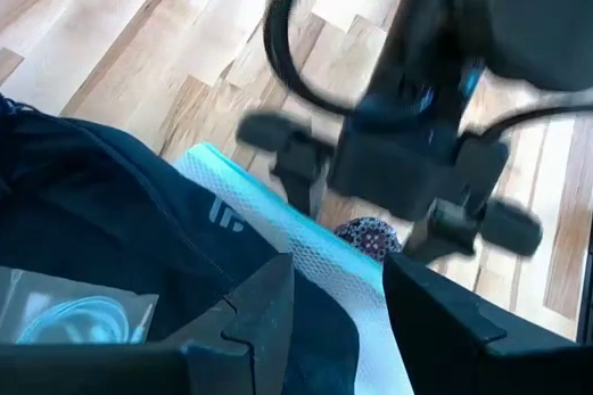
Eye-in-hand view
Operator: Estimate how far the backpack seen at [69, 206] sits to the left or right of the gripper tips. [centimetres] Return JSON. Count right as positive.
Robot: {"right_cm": -18.5}
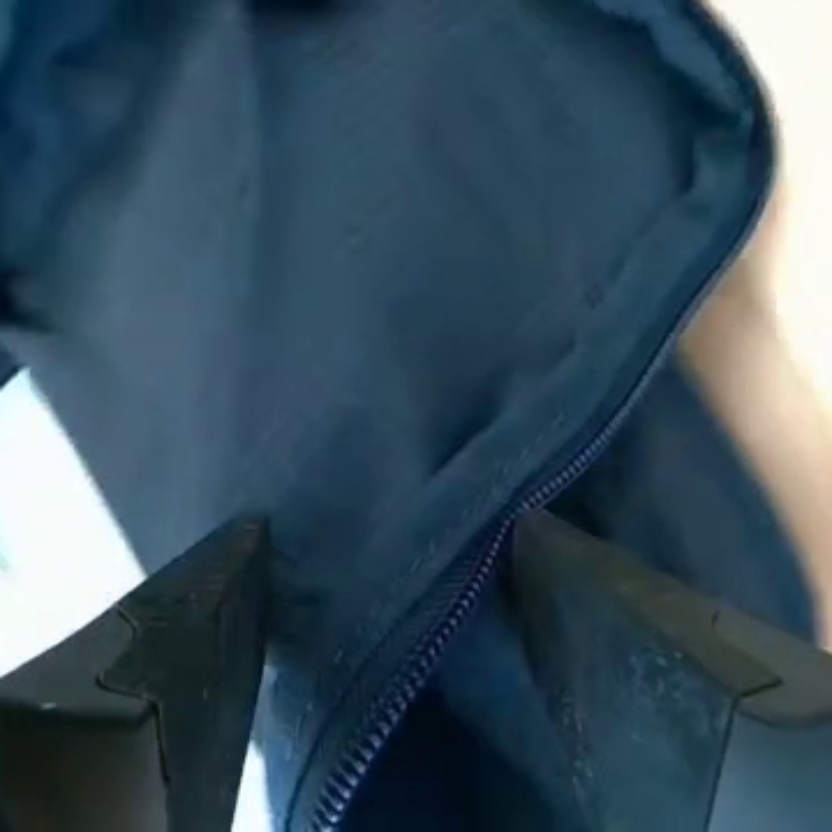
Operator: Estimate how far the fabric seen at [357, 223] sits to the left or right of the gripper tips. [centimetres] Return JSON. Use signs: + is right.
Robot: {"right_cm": -0.4}
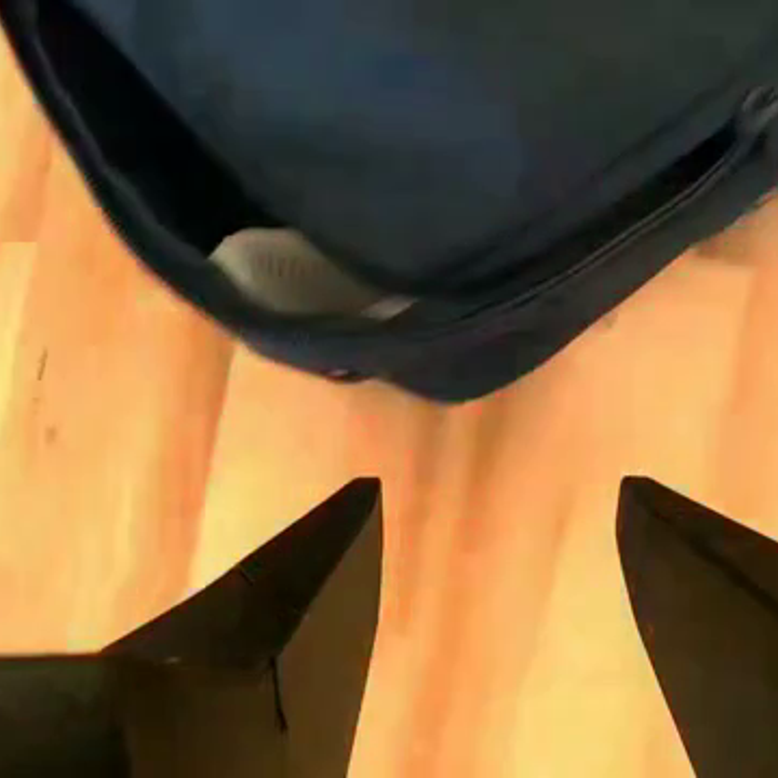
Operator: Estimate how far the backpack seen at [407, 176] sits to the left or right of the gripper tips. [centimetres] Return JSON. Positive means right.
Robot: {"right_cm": -2.0}
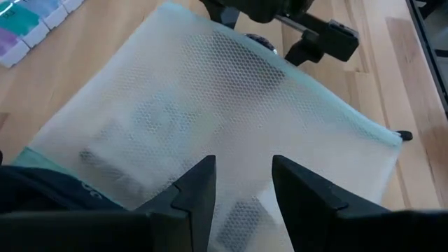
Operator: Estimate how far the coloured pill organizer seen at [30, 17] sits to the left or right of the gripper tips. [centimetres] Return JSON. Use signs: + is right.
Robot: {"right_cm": -23.4}
